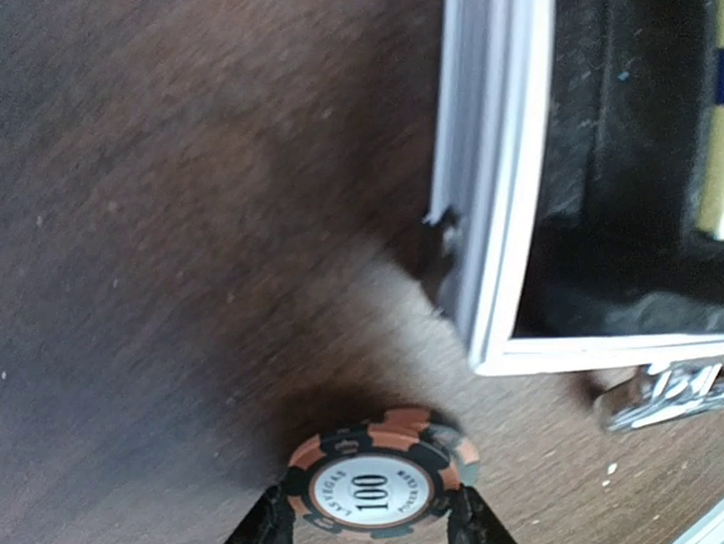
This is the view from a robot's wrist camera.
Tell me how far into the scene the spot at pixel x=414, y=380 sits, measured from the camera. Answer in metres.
0.092
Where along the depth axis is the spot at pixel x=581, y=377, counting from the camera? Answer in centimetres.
10.0
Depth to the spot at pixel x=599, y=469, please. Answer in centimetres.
11.6
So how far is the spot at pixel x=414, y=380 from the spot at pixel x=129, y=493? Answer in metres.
0.083
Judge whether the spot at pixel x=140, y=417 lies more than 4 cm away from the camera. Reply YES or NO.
YES.
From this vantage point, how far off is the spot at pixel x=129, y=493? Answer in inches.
3.6
